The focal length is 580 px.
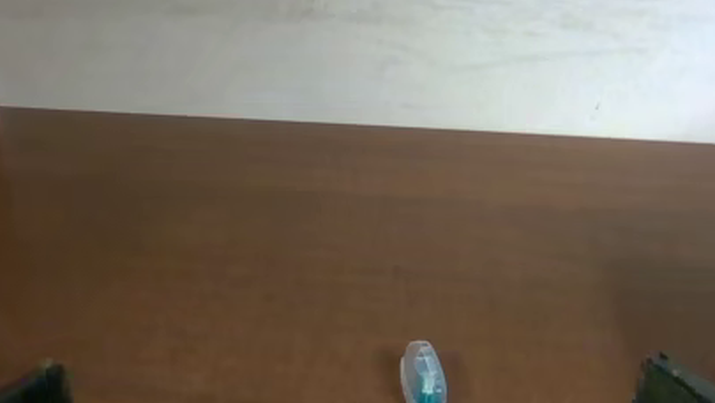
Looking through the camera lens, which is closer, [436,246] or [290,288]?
[290,288]

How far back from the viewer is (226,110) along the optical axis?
65.9cm

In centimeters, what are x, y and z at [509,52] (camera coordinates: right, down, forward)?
(15.3, -15.0, 57.4)

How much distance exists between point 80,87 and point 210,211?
0.315 meters

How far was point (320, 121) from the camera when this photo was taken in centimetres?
64.6

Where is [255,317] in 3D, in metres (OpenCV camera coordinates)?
(-0.065, 0.074, 0.368)

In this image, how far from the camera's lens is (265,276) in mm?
405

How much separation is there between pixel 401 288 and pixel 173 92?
1.327 feet

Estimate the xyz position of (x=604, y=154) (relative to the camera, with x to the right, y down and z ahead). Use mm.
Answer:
(248, -47, 571)

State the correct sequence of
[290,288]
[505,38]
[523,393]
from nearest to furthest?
1. [523,393]
2. [290,288]
3. [505,38]

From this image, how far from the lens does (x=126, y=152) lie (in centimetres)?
58.1

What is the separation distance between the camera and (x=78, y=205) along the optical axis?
0.490 meters

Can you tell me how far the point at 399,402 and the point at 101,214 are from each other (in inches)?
12.04

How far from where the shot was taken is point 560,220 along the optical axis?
0.467 metres

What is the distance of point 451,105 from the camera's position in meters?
0.612

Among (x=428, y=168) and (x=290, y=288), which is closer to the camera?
(x=290, y=288)

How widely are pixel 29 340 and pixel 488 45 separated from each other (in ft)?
1.537

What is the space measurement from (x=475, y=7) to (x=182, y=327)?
1.321ft

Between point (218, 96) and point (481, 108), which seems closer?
point (481, 108)

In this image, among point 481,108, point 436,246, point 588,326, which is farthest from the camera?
point 481,108

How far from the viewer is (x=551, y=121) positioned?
0.604 m

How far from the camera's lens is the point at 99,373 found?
32.7 centimetres
